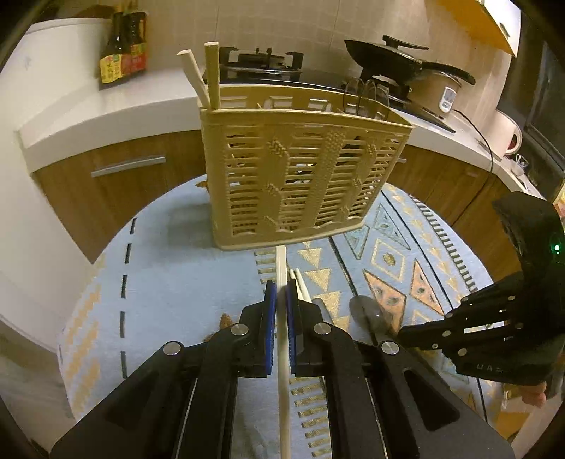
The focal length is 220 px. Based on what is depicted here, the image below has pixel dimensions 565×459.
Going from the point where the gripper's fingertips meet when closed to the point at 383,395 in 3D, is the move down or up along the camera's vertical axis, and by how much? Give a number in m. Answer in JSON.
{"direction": "down", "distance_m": 0.018}

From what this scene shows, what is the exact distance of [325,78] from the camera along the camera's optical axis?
48.4 cm

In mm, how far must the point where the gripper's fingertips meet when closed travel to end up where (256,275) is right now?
84

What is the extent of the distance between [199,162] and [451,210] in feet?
2.990

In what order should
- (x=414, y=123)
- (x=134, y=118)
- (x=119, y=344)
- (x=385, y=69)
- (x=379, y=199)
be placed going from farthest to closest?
(x=385, y=69) > (x=414, y=123) > (x=379, y=199) > (x=134, y=118) > (x=119, y=344)

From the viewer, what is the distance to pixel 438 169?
19.01 inches

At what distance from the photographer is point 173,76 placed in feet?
1.175

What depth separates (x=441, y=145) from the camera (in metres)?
0.392

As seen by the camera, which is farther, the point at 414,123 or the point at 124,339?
the point at 414,123

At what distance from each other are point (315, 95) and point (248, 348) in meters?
0.216

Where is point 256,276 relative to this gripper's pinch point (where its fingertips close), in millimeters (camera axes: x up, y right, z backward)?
(-7, -25, -80)

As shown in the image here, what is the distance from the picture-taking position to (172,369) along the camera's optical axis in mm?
55

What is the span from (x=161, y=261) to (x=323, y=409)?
21.2 centimetres

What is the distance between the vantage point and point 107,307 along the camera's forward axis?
15.9 centimetres

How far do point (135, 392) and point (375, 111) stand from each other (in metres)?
0.283

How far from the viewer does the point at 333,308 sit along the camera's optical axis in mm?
198

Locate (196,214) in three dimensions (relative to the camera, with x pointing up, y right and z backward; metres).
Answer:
(0.025, -0.105, -0.250)

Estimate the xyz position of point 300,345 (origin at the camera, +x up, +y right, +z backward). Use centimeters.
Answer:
(-4.1, 0.7, -7.3)

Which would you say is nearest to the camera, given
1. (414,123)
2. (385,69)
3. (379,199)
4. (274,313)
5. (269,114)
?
(274,313)

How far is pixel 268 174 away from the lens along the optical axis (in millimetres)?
161

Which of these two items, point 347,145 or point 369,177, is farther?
point 369,177

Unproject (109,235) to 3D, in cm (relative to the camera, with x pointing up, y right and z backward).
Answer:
(-0.3, -37.4, -36.3)

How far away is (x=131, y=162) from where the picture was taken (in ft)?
0.869

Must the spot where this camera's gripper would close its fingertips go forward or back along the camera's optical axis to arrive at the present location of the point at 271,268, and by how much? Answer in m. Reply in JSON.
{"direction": "forward", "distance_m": 0.087}

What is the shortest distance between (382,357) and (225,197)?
0.155 m
